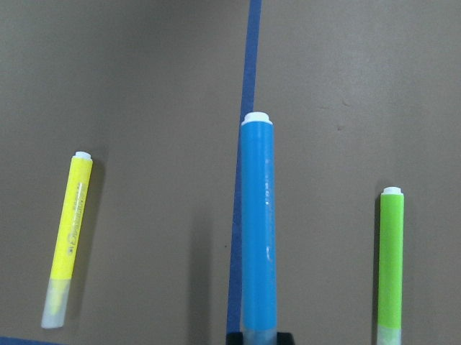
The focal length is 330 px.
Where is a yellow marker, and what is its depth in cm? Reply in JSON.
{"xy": [70, 223], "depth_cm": 25.6}
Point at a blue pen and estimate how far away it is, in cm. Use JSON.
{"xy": [256, 231], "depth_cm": 14.6}
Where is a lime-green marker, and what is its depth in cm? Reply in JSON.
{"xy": [392, 259], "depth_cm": 23.3}
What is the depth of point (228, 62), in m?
0.282
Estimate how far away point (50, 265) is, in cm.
26.3
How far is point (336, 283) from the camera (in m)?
0.244
